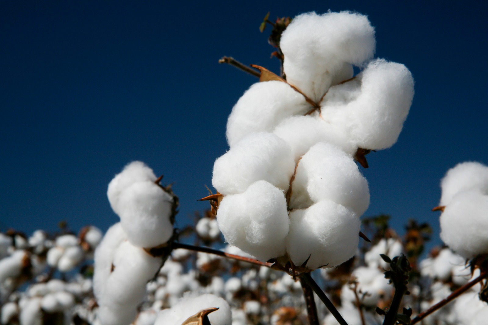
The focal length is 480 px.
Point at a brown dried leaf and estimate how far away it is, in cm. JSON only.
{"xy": [267, 74], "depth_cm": 17.3}
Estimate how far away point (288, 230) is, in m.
0.14
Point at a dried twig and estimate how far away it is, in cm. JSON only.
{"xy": [239, 66], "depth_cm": 20.9}
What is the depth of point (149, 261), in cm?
21.3
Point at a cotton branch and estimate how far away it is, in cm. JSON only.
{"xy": [220, 254], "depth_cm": 20.6}
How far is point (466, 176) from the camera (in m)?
0.21
